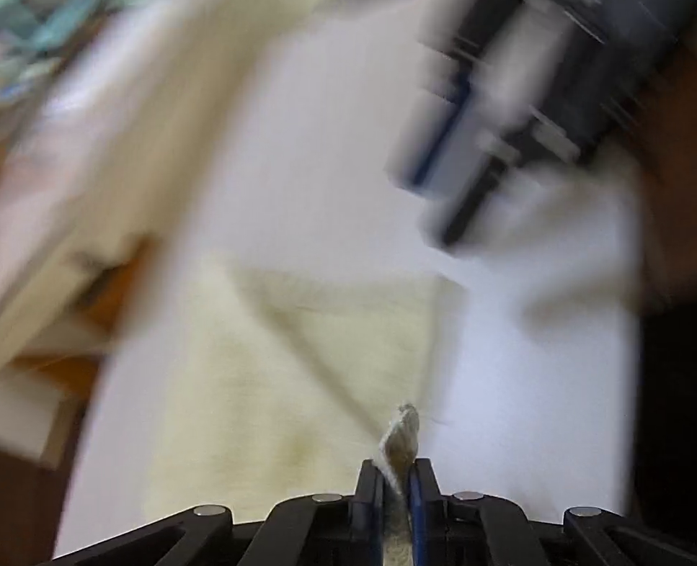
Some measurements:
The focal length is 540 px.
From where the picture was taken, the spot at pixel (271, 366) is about 251 mm away.
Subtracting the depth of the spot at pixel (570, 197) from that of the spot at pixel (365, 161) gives 103 mm.
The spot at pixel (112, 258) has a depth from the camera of 415 mm.
